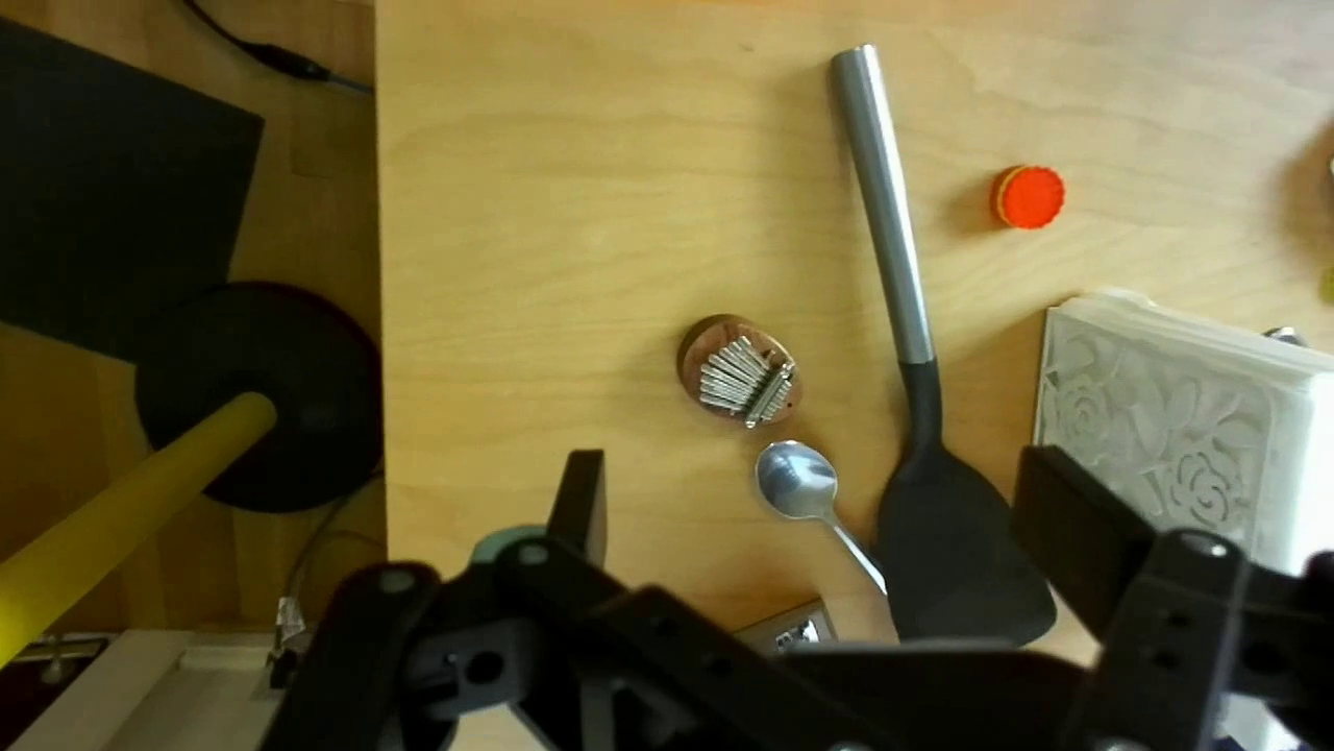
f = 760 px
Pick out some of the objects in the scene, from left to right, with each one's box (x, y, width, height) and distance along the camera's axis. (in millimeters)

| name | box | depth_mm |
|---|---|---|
| yellow pole | [0, 393, 276, 272] | 695 |
| black flat panel | [0, 20, 263, 340] | 1049 |
| black round base | [135, 283, 247, 230] | 1090 |
| black cable | [181, 0, 193, 94] | 1013 |
| black cable | [268, 468, 117, 220] | 1204 |
| metal spoon | [755, 440, 132, 153] | 423 |
| black spatula | [833, 45, 222, 600] | 460 |
| orange bottle cap | [993, 165, 72, 64] | 391 |

